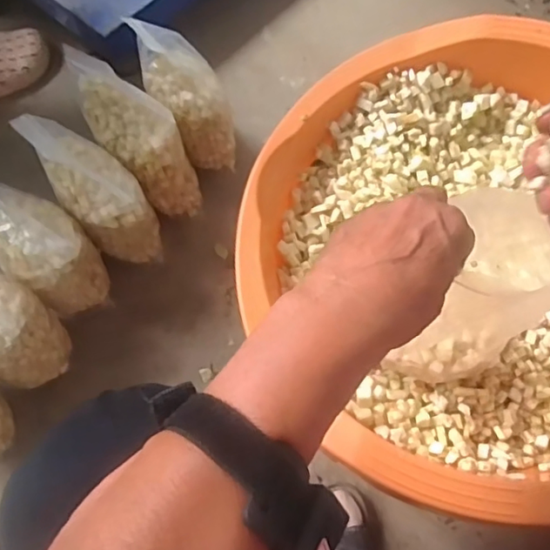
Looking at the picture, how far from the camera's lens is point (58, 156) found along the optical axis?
0.640 m

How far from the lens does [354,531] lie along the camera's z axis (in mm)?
577

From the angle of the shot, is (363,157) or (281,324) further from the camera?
(363,157)

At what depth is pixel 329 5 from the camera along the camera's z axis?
93.2 cm

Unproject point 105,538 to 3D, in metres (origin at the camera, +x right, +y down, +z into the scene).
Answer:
(-0.061, 0.095, 0.199)

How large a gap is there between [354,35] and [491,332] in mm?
599

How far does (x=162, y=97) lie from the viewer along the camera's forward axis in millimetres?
716

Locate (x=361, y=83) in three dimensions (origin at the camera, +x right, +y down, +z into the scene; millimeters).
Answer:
(96, -209, 616)

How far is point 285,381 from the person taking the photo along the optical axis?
0.222m

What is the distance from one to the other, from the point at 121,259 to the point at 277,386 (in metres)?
0.567

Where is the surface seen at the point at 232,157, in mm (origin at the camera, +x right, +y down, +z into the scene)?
(-59, -168, 816)

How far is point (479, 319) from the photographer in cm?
48.3

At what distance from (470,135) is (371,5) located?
1.251 feet

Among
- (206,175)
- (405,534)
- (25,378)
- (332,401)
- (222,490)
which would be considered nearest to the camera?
(222,490)

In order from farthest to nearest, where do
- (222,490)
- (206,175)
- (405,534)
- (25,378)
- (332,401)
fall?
(206,175) > (25,378) > (405,534) > (332,401) > (222,490)

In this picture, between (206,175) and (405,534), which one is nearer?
(405,534)

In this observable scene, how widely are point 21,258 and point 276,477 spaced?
1.707 ft

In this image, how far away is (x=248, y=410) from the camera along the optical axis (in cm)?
21.9

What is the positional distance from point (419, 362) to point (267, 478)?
30.7 centimetres

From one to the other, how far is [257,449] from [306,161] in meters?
0.458

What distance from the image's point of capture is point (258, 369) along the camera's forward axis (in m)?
0.231

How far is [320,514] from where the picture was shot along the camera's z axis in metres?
0.247

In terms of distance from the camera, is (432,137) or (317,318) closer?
(317,318)
